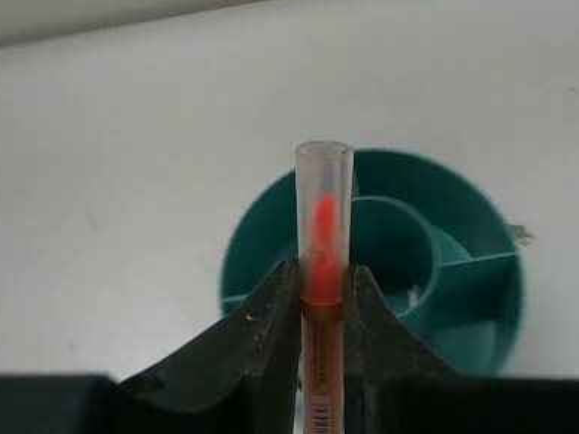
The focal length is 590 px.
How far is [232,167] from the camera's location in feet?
1.426

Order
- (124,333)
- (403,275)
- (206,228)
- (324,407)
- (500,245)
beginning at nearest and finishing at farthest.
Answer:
(324,407) < (500,245) < (403,275) < (124,333) < (206,228)

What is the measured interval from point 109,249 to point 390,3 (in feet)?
0.994

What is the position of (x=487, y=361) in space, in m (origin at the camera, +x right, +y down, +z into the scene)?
(0.109, 0.079, 0.312)

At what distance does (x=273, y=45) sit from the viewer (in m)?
0.486

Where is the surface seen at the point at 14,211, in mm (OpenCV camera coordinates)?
(-201, -5, 444)

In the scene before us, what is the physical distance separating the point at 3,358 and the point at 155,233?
0.124 metres

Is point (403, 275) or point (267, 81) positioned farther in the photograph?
point (267, 81)

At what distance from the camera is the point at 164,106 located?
0.470 m

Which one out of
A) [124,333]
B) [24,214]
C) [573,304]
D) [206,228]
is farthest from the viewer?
[24,214]

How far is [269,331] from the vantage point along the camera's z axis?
0.326ft

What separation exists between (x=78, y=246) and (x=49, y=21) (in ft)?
0.701

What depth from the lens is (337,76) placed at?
1.513 ft

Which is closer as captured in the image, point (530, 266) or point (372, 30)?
point (530, 266)

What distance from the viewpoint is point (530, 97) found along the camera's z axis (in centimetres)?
42.8

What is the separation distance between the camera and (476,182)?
403mm

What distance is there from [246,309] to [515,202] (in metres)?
0.325

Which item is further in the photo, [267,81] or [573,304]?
[267,81]

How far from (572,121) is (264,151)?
22.9 centimetres

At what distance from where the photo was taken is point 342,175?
0.139 meters

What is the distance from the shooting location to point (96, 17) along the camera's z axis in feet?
1.677

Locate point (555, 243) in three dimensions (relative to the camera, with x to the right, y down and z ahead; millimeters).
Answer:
(177, 18, 373)

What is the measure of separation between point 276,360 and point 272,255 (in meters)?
0.238
